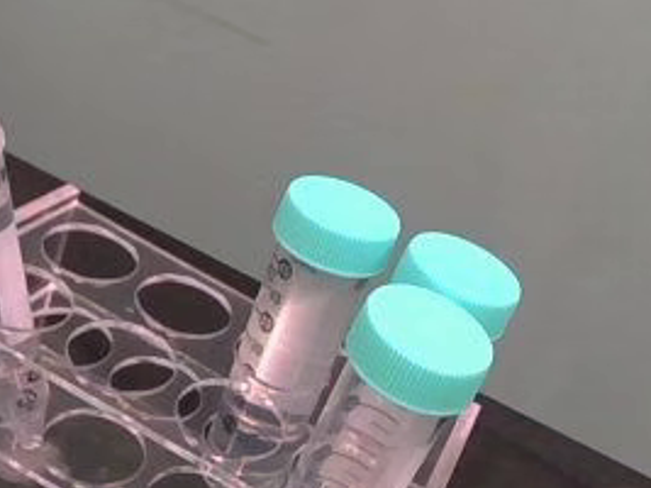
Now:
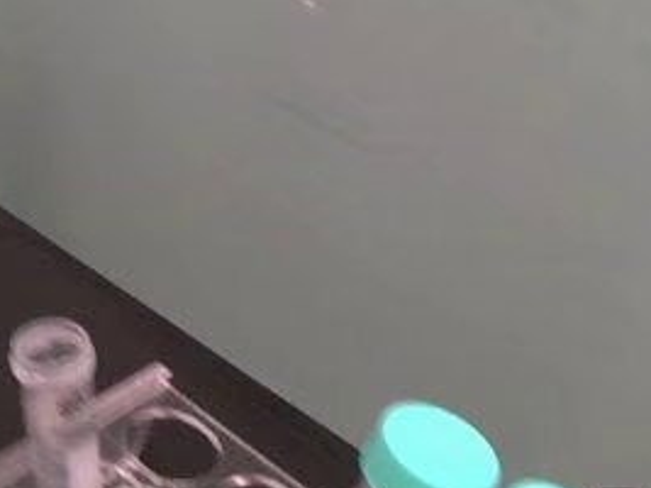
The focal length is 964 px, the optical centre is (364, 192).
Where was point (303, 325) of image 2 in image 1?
[205, 221]
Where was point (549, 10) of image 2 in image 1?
out of view
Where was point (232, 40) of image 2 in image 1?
out of view
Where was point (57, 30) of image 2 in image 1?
out of view
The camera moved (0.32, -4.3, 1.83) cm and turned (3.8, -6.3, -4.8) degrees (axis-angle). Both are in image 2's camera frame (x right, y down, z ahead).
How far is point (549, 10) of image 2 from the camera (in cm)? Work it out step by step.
In image 1: out of view, so can't triangulate
Depth ≈ 69.5 cm
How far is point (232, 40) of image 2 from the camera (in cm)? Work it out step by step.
In image 1: out of view, so can't triangulate
Depth ≈ 81.3 cm
